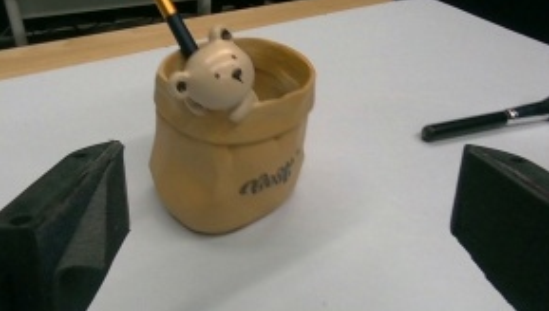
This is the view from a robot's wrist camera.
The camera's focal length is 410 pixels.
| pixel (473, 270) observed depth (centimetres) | 22.0 |
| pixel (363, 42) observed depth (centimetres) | 43.3 |
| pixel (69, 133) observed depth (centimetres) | 26.5 |
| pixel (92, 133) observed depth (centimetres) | 26.8 |
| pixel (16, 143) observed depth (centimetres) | 25.1 |
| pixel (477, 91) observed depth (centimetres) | 37.5 |
